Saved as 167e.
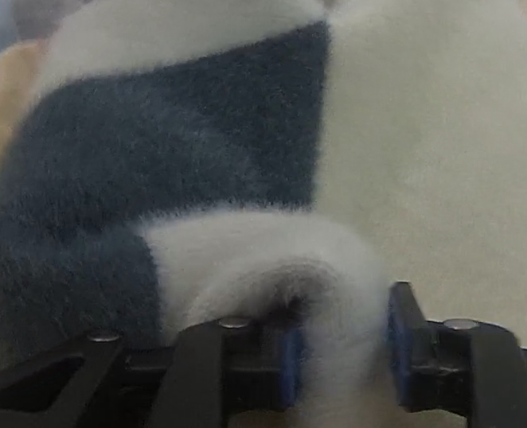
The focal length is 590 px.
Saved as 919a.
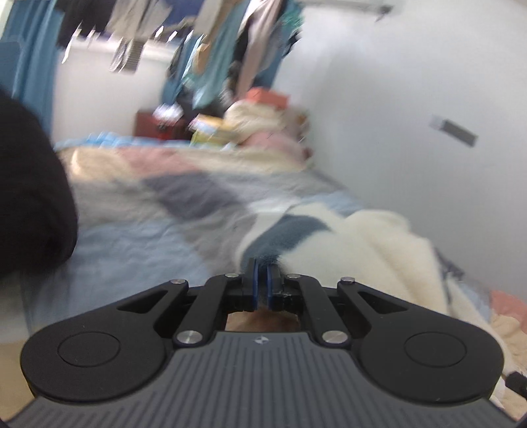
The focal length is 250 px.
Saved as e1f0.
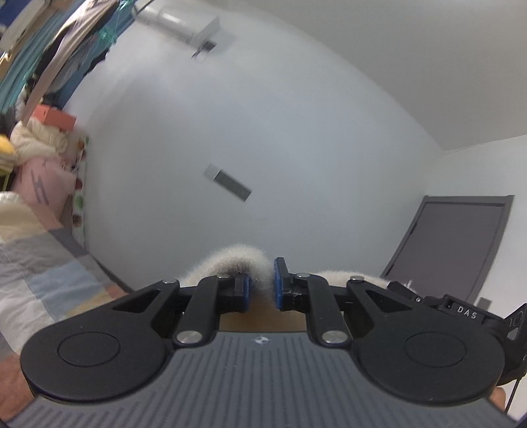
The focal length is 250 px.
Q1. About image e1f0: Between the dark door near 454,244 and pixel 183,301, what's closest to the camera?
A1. Pixel 183,301

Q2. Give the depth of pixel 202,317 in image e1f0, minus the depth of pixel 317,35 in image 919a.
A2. -197.6 centimetres

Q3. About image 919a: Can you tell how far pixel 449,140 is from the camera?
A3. Roughly 135.2 centimetres

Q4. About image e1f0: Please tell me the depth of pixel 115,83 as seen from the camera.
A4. Roughly 162.5 centimetres

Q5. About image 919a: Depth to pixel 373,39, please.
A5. Roughly 162.7 centimetres

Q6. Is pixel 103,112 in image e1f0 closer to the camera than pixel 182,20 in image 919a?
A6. No

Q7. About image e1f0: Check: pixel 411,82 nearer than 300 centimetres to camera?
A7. Yes

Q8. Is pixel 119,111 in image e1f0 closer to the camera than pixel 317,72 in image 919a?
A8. Yes

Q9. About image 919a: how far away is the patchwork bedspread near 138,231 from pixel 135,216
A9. Roughly 4.2 centimetres

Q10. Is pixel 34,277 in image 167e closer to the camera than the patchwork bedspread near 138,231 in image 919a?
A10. Yes

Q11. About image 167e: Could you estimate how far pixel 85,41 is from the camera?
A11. Roughly 15.8 centimetres

